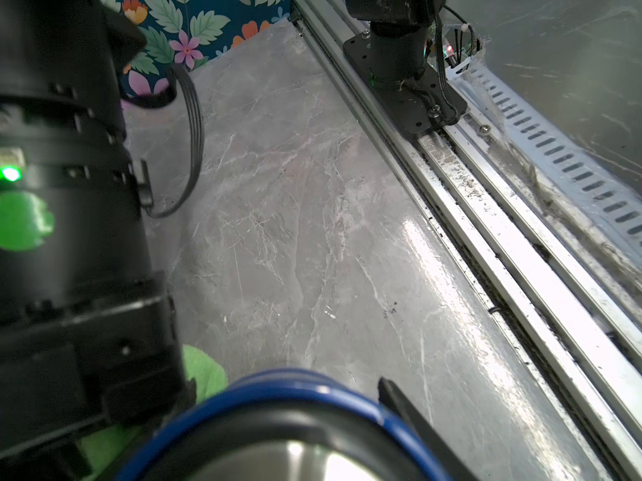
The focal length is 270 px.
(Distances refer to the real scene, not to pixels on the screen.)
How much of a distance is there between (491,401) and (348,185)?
0.726ft

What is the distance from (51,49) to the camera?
72 mm

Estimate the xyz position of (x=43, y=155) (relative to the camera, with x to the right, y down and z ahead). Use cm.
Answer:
(-7.9, -2.3, 6.8)

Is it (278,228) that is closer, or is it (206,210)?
(278,228)

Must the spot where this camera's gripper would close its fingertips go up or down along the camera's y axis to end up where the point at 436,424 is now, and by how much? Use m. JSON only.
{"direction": "down", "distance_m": 0.082}

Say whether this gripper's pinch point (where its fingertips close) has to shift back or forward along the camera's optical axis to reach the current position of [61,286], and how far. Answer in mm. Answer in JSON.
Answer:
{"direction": "back", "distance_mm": 26}

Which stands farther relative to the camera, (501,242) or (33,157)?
(501,242)

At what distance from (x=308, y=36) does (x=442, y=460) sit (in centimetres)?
52.0

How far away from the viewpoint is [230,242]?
0.318m

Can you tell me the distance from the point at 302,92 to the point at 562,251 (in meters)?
0.343

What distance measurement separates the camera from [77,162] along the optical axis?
0.243 feet

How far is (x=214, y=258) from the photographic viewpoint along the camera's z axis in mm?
313

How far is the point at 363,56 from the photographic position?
0.369 metres

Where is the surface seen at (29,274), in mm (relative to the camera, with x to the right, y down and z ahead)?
(-80, 9, 65)

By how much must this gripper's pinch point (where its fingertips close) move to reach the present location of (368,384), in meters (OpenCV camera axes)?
(0.049, 0.064, 0.140)

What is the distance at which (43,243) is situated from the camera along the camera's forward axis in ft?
0.220

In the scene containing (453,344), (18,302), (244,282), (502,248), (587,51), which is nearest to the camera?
(18,302)

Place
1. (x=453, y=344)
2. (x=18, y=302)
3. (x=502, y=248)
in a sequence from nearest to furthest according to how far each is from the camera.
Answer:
1. (x=18, y=302)
2. (x=453, y=344)
3. (x=502, y=248)

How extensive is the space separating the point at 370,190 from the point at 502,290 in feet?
0.487

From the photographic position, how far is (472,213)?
0.911ft

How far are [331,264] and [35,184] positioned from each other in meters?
0.236

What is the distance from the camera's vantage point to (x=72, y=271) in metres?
0.071

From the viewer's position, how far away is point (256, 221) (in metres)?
0.322

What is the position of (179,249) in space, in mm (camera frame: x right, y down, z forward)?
(-183, 11, 328)

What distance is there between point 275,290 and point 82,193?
21.9cm

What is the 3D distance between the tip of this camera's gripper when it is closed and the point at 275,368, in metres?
0.172
